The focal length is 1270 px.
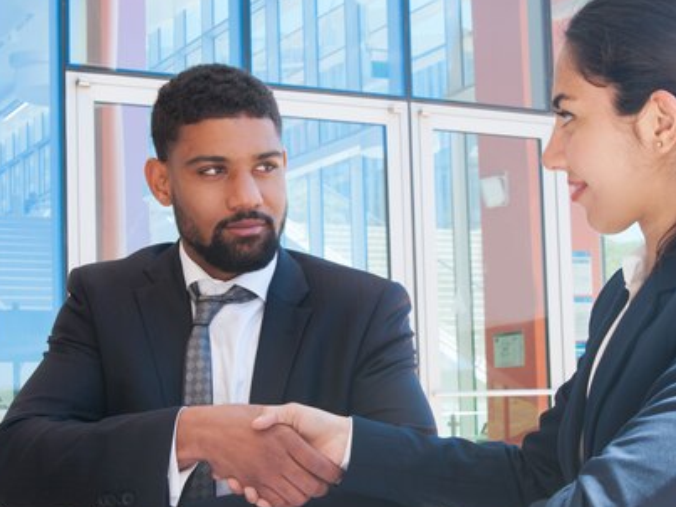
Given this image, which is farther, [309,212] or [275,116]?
[309,212]

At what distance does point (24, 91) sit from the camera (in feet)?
20.7

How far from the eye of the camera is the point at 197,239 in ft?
7.90

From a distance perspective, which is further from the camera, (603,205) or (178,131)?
(178,131)

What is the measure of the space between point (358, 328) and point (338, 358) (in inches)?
2.6

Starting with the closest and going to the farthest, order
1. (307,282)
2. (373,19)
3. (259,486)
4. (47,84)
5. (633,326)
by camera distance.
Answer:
(633,326), (259,486), (307,282), (47,84), (373,19)

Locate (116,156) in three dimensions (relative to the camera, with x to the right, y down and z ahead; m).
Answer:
(-1.10, -0.48, 6.35)

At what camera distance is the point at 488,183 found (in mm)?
7559

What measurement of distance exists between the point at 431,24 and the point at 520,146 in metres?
0.93

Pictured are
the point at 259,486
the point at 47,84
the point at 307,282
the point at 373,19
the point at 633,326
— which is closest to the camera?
the point at 633,326

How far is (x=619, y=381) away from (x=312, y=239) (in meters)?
5.63

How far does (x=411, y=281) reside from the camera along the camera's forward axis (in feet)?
23.6

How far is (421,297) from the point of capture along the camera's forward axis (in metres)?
7.18

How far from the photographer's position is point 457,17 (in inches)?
312

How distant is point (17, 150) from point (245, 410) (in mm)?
4539

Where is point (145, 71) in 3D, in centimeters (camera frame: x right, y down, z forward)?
(-100, -94, 659)

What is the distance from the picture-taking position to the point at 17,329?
6033mm

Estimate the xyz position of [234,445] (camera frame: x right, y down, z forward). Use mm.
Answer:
(-156, 289, 1901)

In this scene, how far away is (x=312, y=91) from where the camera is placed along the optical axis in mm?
7137

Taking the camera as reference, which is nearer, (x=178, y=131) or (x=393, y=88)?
(x=178, y=131)

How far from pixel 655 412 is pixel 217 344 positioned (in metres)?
1.17

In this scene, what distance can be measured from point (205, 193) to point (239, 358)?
33 cm

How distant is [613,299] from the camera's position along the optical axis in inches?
72.8
